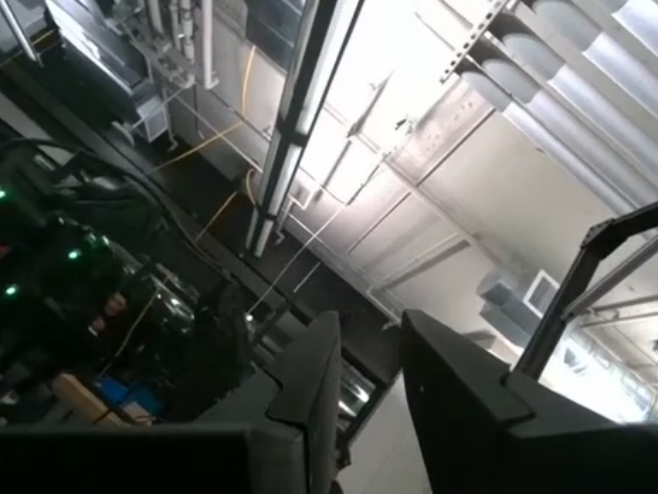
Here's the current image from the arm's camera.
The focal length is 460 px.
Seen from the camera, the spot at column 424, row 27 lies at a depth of 202 cm.
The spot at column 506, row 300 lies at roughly 269 cm from the camera.
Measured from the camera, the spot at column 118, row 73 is 357 cm away.
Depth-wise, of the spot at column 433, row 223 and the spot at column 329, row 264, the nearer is the spot at column 433, row 223.
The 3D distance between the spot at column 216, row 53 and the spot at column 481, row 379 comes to 351 cm.
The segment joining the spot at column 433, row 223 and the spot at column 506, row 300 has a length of 66 cm.
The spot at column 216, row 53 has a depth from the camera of 320 cm.
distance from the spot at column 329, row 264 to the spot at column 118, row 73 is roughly 232 cm
